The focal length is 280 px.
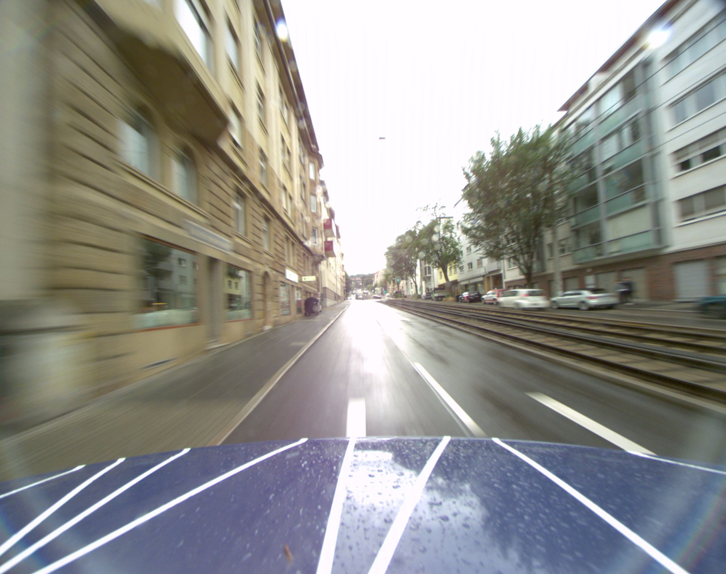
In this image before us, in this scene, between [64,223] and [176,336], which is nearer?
[64,223]

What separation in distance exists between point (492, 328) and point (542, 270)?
65.2ft

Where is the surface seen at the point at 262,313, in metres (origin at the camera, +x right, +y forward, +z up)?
(-4.45, 11.97, -1.16)

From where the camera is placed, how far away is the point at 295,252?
1973 centimetres

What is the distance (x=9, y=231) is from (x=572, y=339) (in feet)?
44.1

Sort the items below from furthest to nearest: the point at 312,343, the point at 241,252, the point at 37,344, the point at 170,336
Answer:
the point at 241,252 > the point at 312,343 > the point at 170,336 > the point at 37,344

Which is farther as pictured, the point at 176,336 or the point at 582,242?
the point at 582,242

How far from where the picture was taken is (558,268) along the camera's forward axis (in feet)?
74.2

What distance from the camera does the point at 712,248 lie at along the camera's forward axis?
50.4ft

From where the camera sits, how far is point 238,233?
1130cm

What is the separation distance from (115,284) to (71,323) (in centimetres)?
101

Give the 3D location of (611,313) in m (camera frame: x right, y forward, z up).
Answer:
(14.49, 16.72, -1.55)

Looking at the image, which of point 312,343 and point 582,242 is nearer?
point 312,343

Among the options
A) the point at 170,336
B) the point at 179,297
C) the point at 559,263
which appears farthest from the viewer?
the point at 559,263

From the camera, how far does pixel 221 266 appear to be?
8.61 m

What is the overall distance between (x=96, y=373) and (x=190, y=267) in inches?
138

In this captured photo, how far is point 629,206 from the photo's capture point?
1918cm

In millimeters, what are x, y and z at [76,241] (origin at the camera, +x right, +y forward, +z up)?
(-4390, 4108, 683)

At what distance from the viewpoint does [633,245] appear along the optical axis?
745 inches

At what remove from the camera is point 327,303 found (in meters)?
35.5

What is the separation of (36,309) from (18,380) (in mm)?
1287

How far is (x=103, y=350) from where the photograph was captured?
14.5ft

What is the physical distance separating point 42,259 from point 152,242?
6.13 ft
